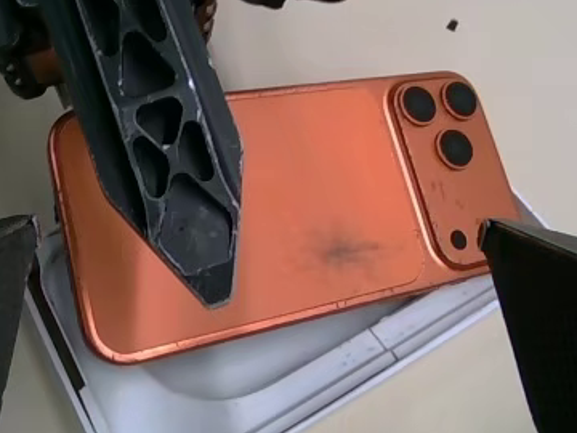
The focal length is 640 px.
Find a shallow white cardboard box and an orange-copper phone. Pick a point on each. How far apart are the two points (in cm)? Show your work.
Shallow white cardboard box: pixel (172, 425), depth ≈ 19.1 cm
Orange-copper phone: pixel (375, 177), depth ≈ 20.6 cm
Difference across the image ≈ 10.0 cm
Depth difference = 20.6 - 19.1 = 1.5 cm
Distance = √(difference across the image² + depth difference²) = √(10.0² + 1.5²) = 10.1 cm
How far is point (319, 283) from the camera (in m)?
0.188
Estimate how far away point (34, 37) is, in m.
0.150
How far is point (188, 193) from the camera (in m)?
0.118
